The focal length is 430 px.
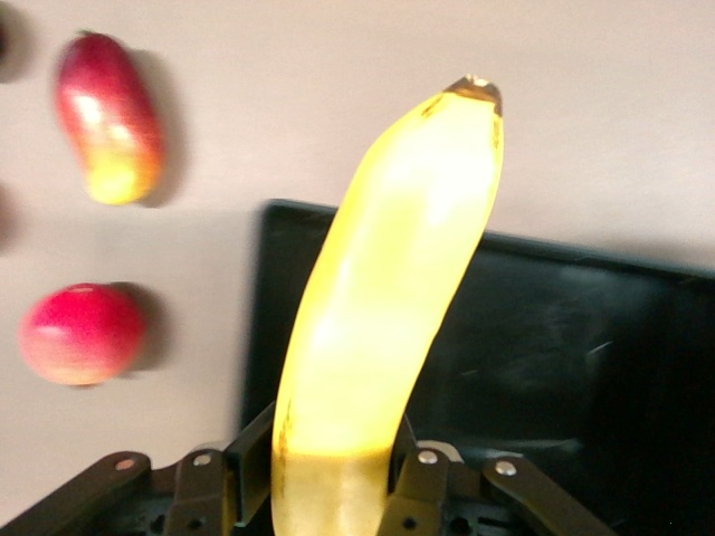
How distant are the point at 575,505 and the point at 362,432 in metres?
0.053

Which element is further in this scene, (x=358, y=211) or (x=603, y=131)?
(x=603, y=131)

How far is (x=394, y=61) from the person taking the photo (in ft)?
1.078

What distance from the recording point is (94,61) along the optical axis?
0.297 metres

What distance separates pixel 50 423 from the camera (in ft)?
1.335

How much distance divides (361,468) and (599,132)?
0.315 metres

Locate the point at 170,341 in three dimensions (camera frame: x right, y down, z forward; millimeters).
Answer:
(-169, 60, 381)

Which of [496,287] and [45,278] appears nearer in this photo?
[496,287]

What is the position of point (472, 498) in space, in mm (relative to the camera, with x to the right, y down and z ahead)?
(27, 56, 107)

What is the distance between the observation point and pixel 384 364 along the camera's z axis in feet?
0.373

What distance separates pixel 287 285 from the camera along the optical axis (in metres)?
0.355

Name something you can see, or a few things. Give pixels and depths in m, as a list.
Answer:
- banana [380,314]: 0.109 m

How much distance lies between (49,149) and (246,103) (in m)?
0.177

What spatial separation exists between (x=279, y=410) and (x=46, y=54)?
0.394 meters

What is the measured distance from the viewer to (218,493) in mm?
98

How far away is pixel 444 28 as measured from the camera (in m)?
0.322

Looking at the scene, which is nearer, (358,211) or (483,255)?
(358,211)

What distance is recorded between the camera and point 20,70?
35.6cm
